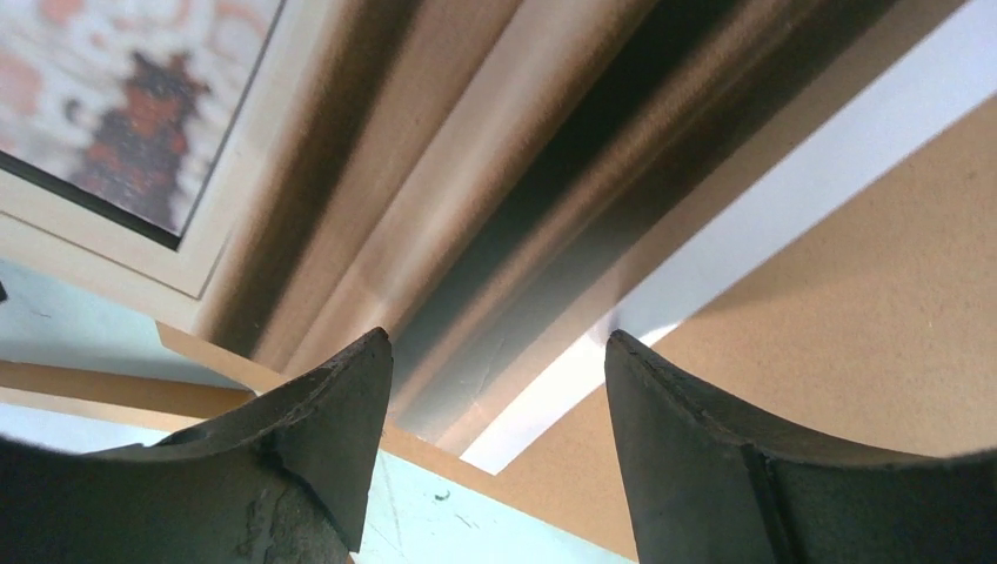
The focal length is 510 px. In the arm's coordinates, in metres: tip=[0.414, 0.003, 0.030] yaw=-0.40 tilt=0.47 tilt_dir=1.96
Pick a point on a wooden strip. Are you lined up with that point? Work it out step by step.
Wooden strip: pixel (559, 44)
Where the gripper would land: (512, 313)
Error right in the picture ≈ 0.010 m
Error up in the picture ≈ 0.078 m
Picture right, in the arm's axes = (cos(yaw), sin(yaw)) = (cos(-0.40), sin(-0.40)) = (0.921, -0.389)
Picture up, in the arm's axes = (-sin(yaw), cos(yaw)) = (0.389, 0.921)
Move = error right · picture right + error up · picture up = 0.010 · (0.921, -0.389) + 0.078 · (0.389, 0.921) = (0.040, 0.068) m
Goal = tip + move = (0.414, 0.003) + (0.040, 0.068) = (0.454, 0.071) m
Length of the move = √(0.040² + 0.068²) = 0.079 m
Lined up (within 0.02 m)? 0.079 ≥ 0.02, so no
